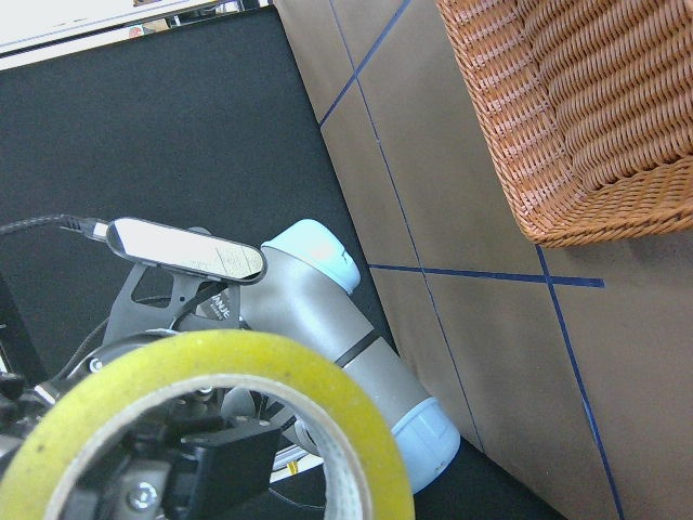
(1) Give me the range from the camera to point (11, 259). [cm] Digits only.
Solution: 118.7
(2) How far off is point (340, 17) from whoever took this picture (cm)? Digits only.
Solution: 92.3
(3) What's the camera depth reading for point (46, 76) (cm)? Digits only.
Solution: 120.2
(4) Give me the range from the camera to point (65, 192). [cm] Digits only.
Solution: 121.7
